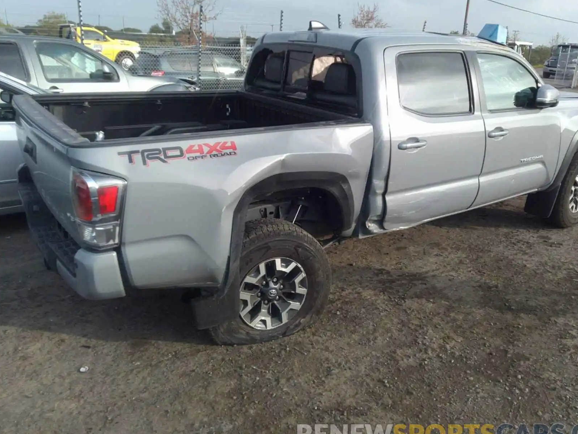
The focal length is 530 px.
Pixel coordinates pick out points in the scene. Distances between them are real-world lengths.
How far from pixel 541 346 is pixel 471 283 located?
2.89 ft

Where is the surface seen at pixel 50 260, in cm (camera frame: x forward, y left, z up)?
(317, 140, -26)

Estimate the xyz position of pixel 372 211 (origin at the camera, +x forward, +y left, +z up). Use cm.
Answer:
(367, -58, 4)

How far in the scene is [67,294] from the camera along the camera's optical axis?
4001 mm

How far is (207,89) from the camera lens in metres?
13.3

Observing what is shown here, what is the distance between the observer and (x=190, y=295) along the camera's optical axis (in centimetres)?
319

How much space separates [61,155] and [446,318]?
266 cm

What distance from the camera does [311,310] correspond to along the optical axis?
3470 millimetres

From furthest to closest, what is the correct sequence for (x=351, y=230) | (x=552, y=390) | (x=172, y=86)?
(x=172, y=86) > (x=351, y=230) > (x=552, y=390)

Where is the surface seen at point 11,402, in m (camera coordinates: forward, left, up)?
(2.87, 1.47, -0.98)

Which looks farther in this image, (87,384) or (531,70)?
(531,70)

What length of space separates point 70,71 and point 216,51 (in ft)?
23.9

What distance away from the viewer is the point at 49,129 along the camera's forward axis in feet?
9.32

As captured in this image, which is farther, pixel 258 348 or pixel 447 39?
pixel 447 39

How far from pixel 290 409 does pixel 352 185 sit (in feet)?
4.71

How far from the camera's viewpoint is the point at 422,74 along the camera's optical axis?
12.5 ft

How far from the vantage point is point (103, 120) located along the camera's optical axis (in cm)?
441

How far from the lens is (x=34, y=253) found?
4662 millimetres

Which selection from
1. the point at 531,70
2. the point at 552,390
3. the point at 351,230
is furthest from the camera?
the point at 531,70

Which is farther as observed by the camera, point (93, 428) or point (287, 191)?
point (287, 191)

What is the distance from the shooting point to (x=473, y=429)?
2697 mm

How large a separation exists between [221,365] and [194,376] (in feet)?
0.57

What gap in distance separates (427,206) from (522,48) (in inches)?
1683
